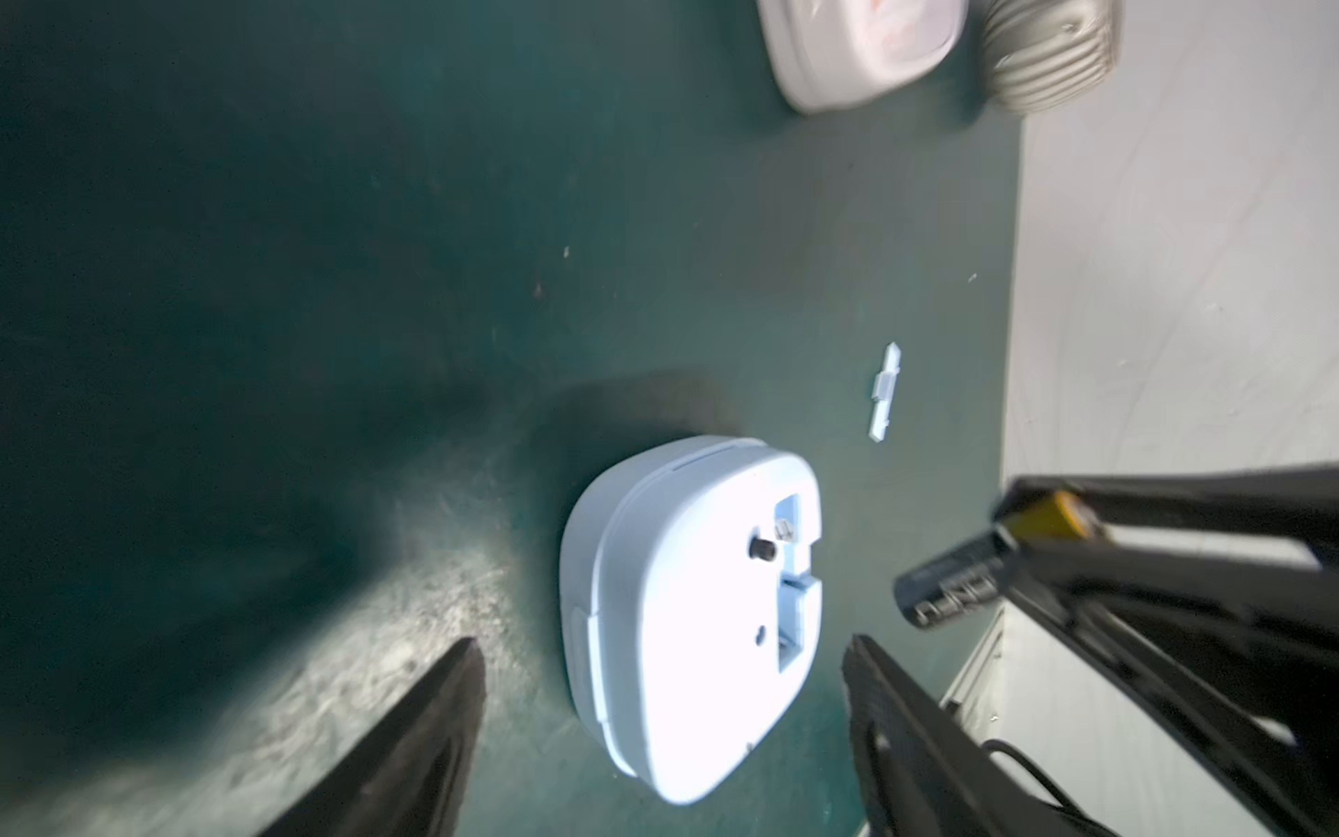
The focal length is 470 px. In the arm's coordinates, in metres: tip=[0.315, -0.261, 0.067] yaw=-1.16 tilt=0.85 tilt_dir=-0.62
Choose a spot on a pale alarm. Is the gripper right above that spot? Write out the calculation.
Pale alarm: at (681, 623)
Where the gripper would land: (534, 585)
Error right in the image ≈ 0.022 m
Error up in the image ≈ -0.005 m
Image right, in the arm's axes = (cos(yaw), sin(yaw)) = (cos(-1.16), sin(-1.16)) = (0.399, -0.917)
Image up, in the arm's axes = (-sin(yaw), cos(yaw)) = (0.917, 0.399)
Move = error right × image right + error up × image up = 0.022 × (0.399, -0.917) + (-0.005) × (0.917, 0.399) = (0.004, -0.022) m
Goal = tip + move = (0.315, -0.261) + (0.004, -0.022) = (0.319, -0.283) m
Length of the move = √(0.004² + (-0.022)²) = 0.022 m
Lined up (within 0.02 m)? 0.022 ≥ 0.02, so no
